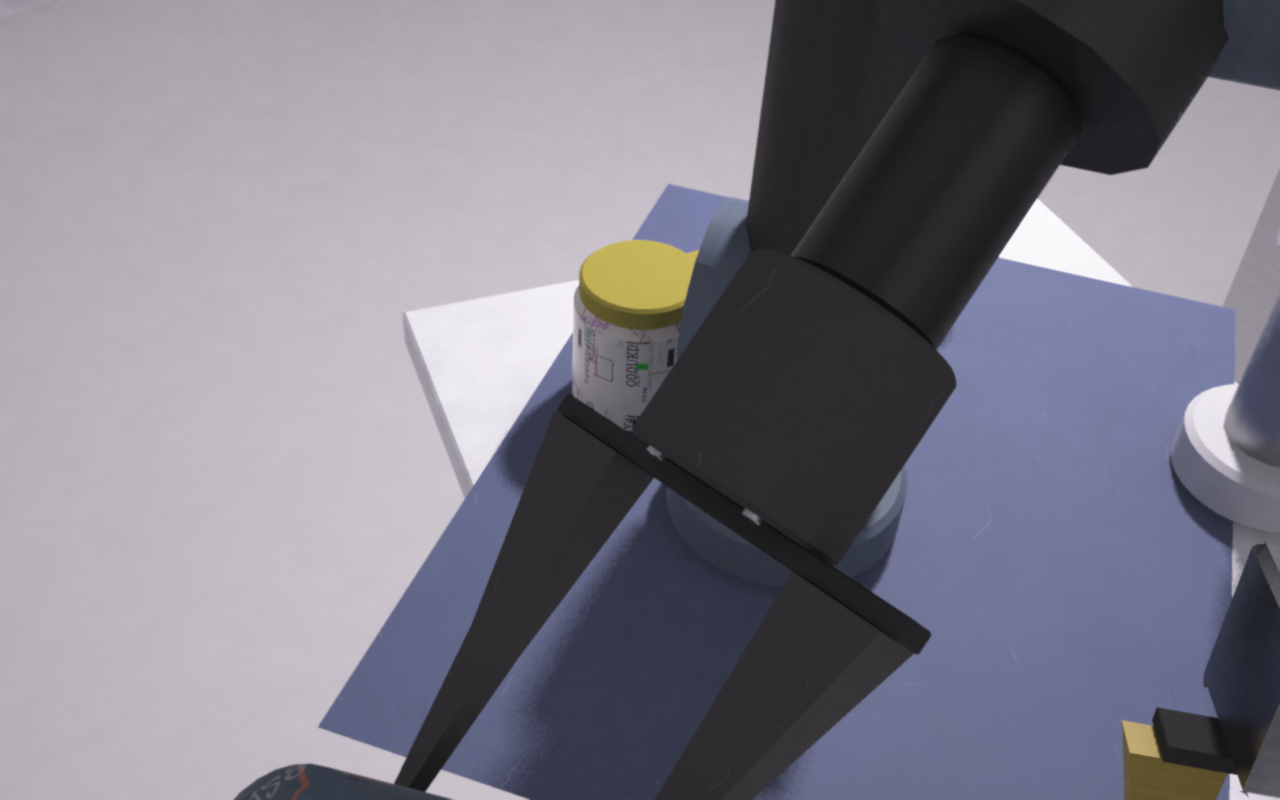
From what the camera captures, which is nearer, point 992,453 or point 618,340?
point 618,340

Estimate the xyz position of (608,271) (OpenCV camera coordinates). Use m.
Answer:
(-0.019, -0.076, 0.777)

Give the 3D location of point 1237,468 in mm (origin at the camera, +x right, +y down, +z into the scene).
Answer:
(343, 39, 759)

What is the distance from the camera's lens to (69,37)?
301.7 centimetres

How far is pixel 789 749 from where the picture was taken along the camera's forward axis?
0.951ft

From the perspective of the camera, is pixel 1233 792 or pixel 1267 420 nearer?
pixel 1233 792

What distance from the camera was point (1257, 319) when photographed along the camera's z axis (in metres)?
1.205

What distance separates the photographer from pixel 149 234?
2441mm

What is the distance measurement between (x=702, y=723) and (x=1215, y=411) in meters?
0.605

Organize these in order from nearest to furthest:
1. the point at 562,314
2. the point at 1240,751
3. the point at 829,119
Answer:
1. the point at 1240,751
2. the point at 829,119
3. the point at 562,314

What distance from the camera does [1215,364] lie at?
2.914ft

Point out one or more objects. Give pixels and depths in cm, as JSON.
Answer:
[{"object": "jar", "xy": [627, 325], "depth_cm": 75.7}]

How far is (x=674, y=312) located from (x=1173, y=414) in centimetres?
34.0

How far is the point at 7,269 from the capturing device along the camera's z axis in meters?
2.342

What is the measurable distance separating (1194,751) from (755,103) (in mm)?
2649

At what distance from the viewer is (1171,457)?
31.86 inches

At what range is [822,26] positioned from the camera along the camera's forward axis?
55.5 centimetres

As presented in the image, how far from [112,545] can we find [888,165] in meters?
1.766
